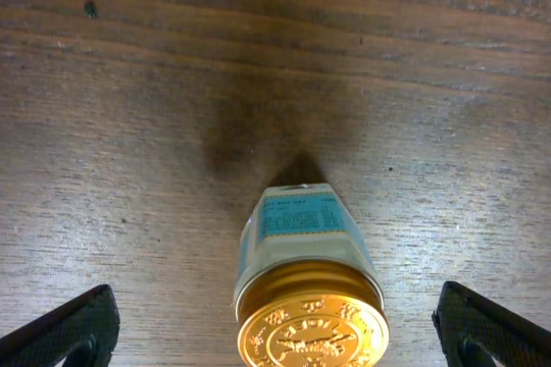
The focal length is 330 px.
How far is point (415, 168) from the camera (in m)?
0.118
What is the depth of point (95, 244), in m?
0.133
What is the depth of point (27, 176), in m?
0.118
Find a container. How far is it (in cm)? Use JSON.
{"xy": [307, 291], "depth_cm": 7.6}
